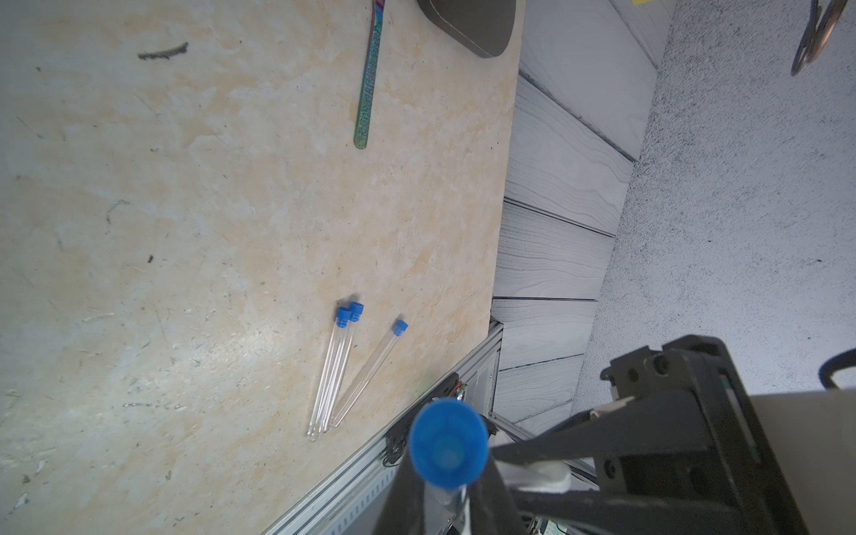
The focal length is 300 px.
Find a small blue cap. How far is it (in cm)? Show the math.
Location: (459, 452)
Edge pixels: (409, 443), (487, 443)
Size in pixels = 487 - 409 = 78 px
Real size: about 1.8 cm
Distance = focal length * real size / size in pixels = 300 * 1.8 / 78 = 6.9 cm
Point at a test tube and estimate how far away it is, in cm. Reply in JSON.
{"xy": [370, 368], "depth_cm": 42.7}
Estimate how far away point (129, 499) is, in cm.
23.4
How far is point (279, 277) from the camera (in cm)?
28.4
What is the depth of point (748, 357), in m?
0.509
